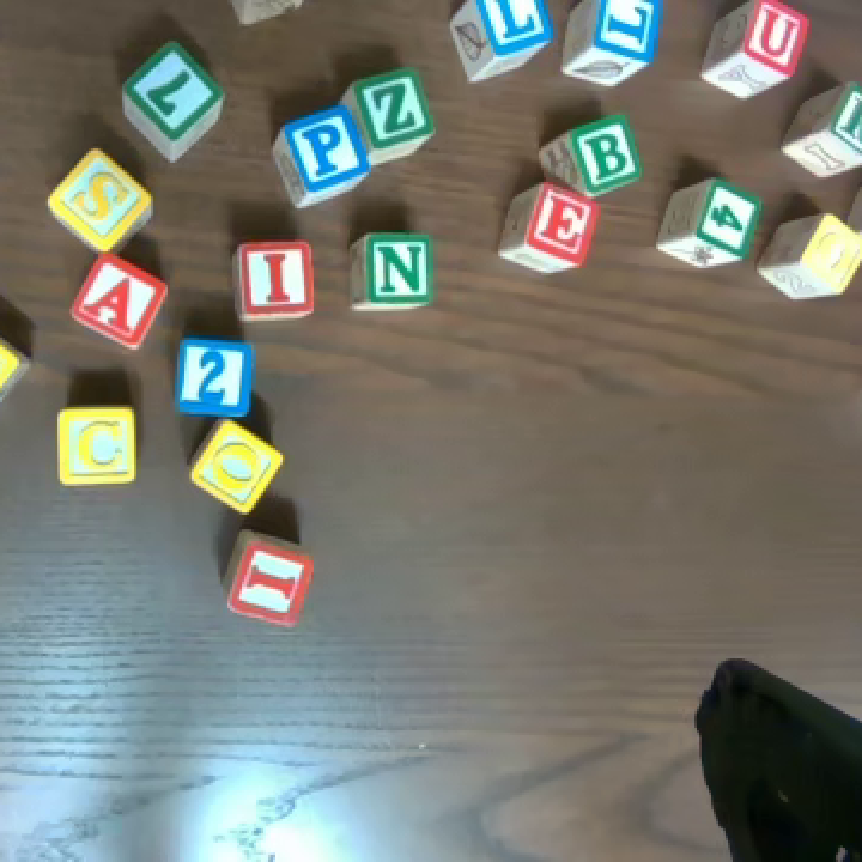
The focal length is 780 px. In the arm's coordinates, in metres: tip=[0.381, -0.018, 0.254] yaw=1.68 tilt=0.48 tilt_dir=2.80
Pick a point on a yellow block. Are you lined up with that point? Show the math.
Yellow block: pixel (235, 465)
Going straight down, the gripper lands at: (187, 489)
Offset right in the image ≈ 0.017 m
Offset up in the image ≈ 0.012 m
Image right, in the arm's axes = (cos(yaw), sin(yaw)) = (cos(1.68), sin(1.68)) = (-0.109, 0.994)
Image up, in the arm's axes = (-sin(yaw), cos(yaw)) = (-0.994, -0.109)
Move = offset right × image right + offset up × image up = 0.017 × (-0.109, 0.994) + 0.012 × (-0.994, -0.109) = (-0.014, 0.016) m
Goal = tip + move = (0.381, -0.018) + (-0.014, 0.016) = (0.367, -0.002) m
Length of the move = √((-0.014)² + 0.016²) = 0.021 m
Lined up (within 0.02 m)? 0.021 ≥ 0.02, so no
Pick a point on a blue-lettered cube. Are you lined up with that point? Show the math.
Blue-lettered cube: pixel (317, 152)
Going straight down, the gripper lands at: (187, 489)
Offset right in the image ≈ 0.049 m
Offset up in the image ≈ 0.143 m
Image right, in the arm's axes = (cos(yaw), sin(yaw)) = (cos(1.68), sin(1.68)) = (-0.109, 0.994)
Image up, in the arm's axes = (-sin(yaw), cos(yaw)) = (-0.994, -0.109)
Move = offset right × image right + offset up × image up = 0.049 × (-0.109, 0.994) + 0.143 × (-0.994, -0.109) = (-0.147, 0.033) m
Goal = tip + move = (0.381, -0.018) + (-0.147, 0.033) = (0.234, 0.015) m
Length of the move = √((-0.147)² + 0.033²) = 0.151 m
Lined up (within 0.02 m)? 0.151 ≥ 0.02, so no
